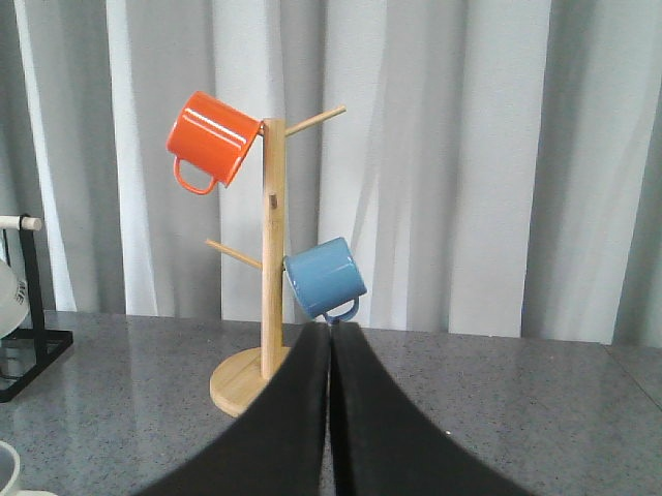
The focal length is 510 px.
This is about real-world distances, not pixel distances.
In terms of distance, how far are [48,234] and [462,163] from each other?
558mm

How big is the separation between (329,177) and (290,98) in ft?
0.353

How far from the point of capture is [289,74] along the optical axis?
0.617 metres

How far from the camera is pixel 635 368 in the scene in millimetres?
632

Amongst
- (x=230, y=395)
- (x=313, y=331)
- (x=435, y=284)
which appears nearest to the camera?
(x=313, y=331)

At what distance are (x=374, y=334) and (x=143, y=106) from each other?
1.358 ft

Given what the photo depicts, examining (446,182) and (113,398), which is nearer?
(113,398)

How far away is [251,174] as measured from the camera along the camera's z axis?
2.097 ft

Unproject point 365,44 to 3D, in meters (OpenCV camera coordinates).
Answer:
(0.043, -0.217, 0.581)

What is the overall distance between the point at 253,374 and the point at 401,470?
53.0cm

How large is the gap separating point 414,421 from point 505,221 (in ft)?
1.990

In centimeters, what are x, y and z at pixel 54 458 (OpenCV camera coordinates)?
(-23.7, 19.3, 44.7)

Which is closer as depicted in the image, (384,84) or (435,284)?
(384,84)

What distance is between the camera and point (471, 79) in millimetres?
601

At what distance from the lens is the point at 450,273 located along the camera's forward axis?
2.251 ft

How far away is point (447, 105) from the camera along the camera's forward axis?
629 millimetres

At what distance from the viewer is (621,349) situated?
677 mm

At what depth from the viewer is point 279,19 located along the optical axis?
57.7 centimetres

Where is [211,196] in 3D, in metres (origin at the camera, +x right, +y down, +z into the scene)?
(-0.159, -0.054, 0.699)

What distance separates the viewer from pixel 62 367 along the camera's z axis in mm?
581

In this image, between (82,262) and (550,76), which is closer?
(550,76)

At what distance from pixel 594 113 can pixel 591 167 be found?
0.064 metres

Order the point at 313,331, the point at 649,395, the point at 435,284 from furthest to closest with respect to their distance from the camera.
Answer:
the point at 435,284 > the point at 649,395 > the point at 313,331
